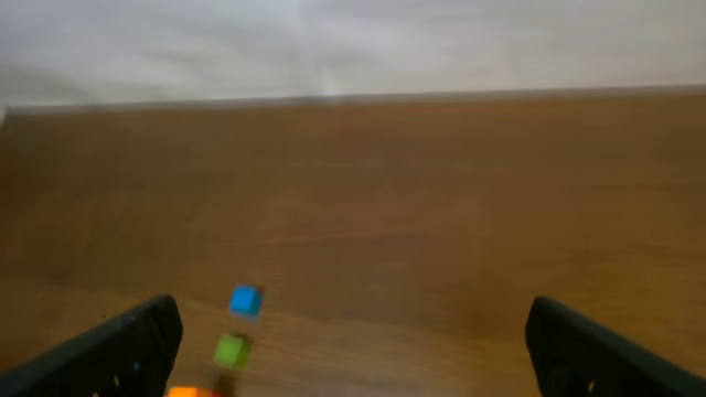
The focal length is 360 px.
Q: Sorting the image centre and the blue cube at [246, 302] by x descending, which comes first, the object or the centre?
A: The centre.
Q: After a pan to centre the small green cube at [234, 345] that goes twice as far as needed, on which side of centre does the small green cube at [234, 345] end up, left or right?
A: Right.
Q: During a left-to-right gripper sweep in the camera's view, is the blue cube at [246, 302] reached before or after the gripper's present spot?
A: Before.
